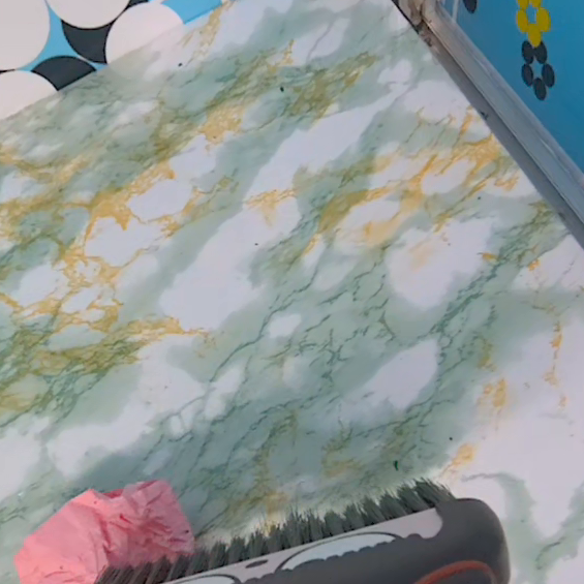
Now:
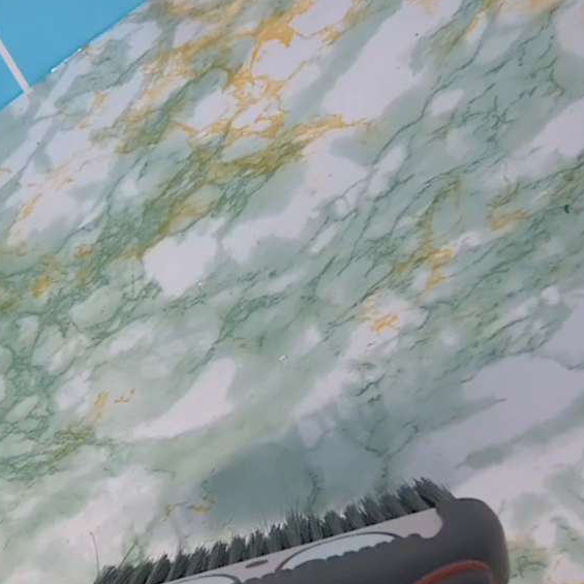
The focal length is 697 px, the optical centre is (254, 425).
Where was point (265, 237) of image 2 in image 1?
[94, 447]
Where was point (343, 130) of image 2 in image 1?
[180, 337]
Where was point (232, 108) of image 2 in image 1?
[62, 287]
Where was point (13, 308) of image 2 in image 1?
out of view
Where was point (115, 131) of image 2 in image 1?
out of view
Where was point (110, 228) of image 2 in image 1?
out of view
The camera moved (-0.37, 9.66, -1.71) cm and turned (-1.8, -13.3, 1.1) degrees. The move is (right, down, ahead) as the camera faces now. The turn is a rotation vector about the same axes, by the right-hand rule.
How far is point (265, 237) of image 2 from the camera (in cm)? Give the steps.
In image 1: (94, 447)
Lens distortion: small, but non-square pixels can throw off triangulation
Depth ~ 37.6 cm
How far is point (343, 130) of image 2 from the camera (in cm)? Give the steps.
In image 1: (180, 337)
Lens distortion: small, but non-square pixels can throw off triangulation
Depth ~ 37.8 cm
